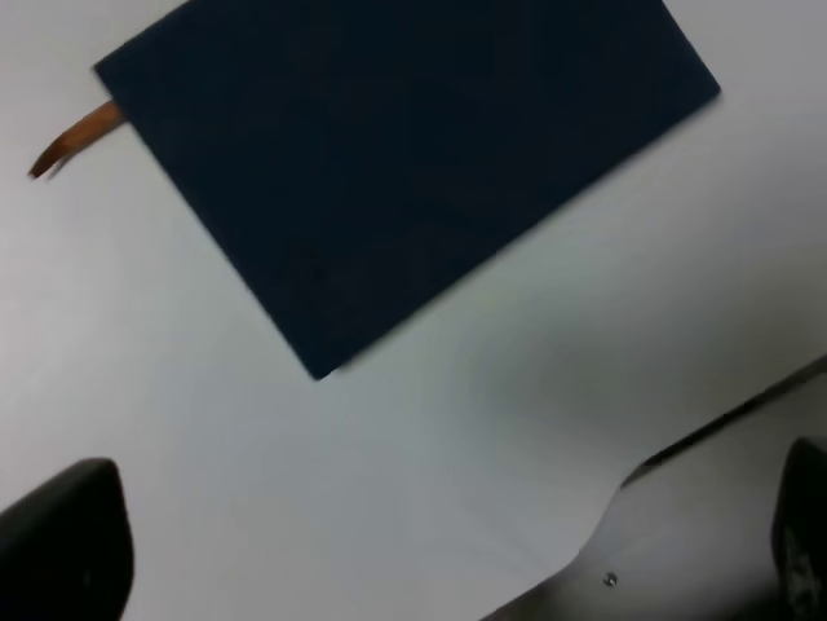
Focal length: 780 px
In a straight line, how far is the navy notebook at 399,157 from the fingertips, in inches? 9.1 inches away.
